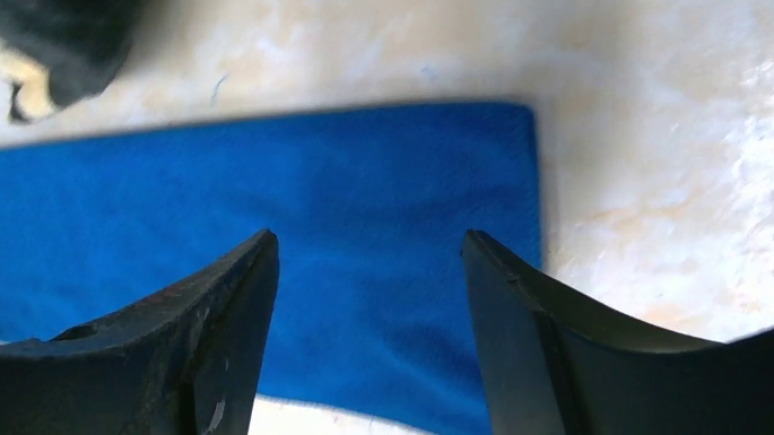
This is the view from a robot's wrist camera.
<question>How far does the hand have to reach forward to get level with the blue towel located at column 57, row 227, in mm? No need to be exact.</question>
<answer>95</answer>
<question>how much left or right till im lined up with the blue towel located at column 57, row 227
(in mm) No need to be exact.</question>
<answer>left by 210</answer>
